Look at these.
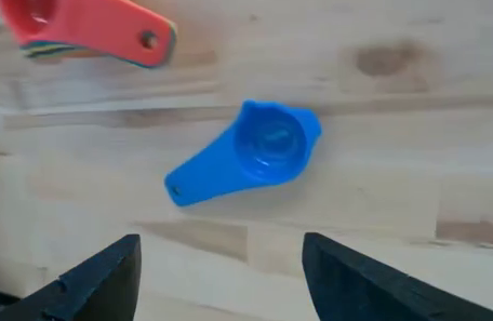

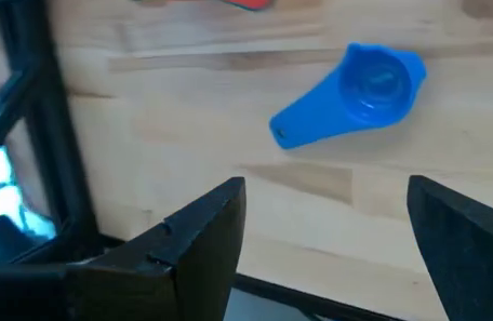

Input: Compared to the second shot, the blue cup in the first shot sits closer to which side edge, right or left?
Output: left
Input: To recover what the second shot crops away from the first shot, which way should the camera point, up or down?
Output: up
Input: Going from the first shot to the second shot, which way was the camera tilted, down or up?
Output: down
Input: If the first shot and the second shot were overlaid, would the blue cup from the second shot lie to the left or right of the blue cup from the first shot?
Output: right
